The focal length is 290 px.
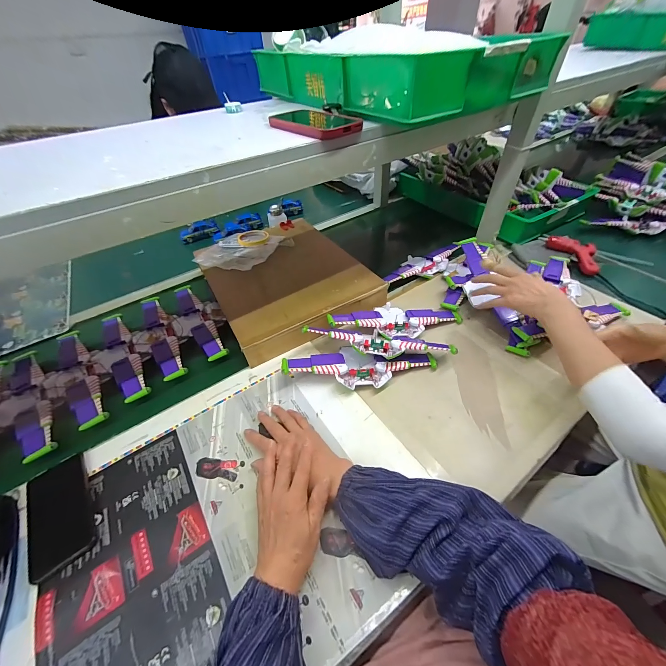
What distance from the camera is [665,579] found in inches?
17.48

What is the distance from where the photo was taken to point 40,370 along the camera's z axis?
1.910 feet

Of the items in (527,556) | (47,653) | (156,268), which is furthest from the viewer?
(156,268)

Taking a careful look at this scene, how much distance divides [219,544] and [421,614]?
274mm

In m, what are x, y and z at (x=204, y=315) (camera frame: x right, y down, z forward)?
(-0.306, -0.042, 0.682)

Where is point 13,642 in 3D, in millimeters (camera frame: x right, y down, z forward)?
(-361, 350, 323)

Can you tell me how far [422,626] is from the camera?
0.355 meters

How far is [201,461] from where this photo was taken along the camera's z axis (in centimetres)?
45.8

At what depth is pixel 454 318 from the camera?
2.087ft

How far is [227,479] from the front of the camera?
43.9 cm

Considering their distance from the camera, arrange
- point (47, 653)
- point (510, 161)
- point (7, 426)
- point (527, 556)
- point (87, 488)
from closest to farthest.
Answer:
point (527, 556) → point (47, 653) → point (87, 488) → point (7, 426) → point (510, 161)

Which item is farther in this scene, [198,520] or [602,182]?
[602,182]

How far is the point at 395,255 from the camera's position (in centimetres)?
125.1

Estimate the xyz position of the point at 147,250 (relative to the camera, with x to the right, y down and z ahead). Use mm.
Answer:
(-596, -264, 918)

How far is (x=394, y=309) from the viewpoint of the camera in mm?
663

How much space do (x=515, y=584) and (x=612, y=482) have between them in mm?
457

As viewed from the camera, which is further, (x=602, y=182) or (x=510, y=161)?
(x=602, y=182)

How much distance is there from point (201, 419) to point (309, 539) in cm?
28.3

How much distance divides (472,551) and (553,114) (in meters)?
2.206

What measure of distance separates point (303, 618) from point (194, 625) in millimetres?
125

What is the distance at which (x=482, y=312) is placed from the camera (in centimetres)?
64.1

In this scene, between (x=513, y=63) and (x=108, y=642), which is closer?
(x=108, y=642)

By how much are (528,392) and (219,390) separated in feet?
1.857
